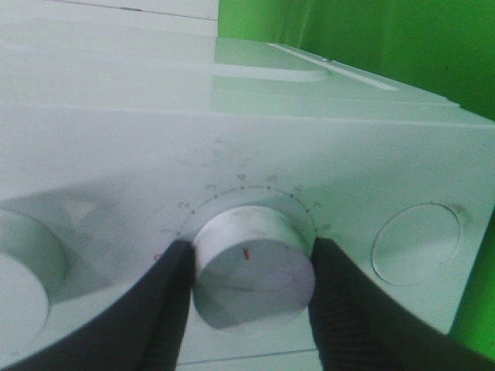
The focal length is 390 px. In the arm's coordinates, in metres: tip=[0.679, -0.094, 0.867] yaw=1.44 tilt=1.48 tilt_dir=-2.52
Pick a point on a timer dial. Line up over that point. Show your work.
Timer dial: at (256, 283)
Spot straight below the gripper: (248, 271)
Gap right in the image ≈ 0.013 m
Gap up in the image ≈ -0.005 m
Image right, in the arm's axes = (cos(yaw), sin(yaw)) = (cos(1.44), sin(1.44)) = (0.130, 0.991)
Image up, in the arm's axes = (-sin(yaw), cos(yaw)) = (-0.991, 0.130)
Move = gap right × image right + gap up × image up = 0.013 × (0.130, 0.991) + (-0.005) × (-0.991, 0.130) = (0.007, 0.012) m
Goal = tip + move = (0.679, -0.094) + (0.007, 0.012) = (0.686, -0.082) m
Length of the move = √(0.007² + 0.012²) = 0.014 m
Lined up to begin with (within 0.02 m)? 0.014 < 0.02, so yes
